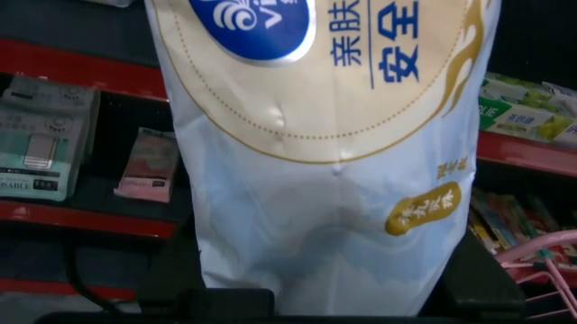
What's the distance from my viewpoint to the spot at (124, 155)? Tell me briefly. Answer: Depth: 755 mm.
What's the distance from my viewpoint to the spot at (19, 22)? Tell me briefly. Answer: Depth: 365 mm.
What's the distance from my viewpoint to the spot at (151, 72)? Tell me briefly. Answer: Depth: 362 mm.
